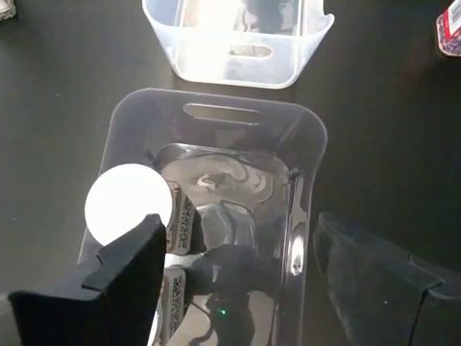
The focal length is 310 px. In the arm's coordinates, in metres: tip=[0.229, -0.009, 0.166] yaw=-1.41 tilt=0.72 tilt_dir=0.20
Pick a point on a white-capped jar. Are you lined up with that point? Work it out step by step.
White-capped jar: pixel (128, 204)
Going straight down, the gripper lands at: (230, 270)
Offset right in the image: about -0.055 m
Offset up in the image: about 0.024 m
Image right, in the arm's axes = (cos(yaw), sin(yaw)) = (cos(-1.41), sin(-1.41)) = (0.160, -0.987)
Image up, in the arm's axes = (-sin(yaw), cos(yaw)) = (0.987, 0.160)
Move = offset right * image right + offset up * image up = -0.055 * (0.160, -0.987) + 0.024 * (0.987, 0.160) = (0.015, 0.058) m
Goal = tip + move = (0.229, -0.009) + (0.015, 0.058) = (0.244, 0.049) m
Length of the move = sqrt(0.015^2 + 0.058^2) = 0.060 m
Lined up (within 0.02 m)? 0.060 >= 0.02, so no
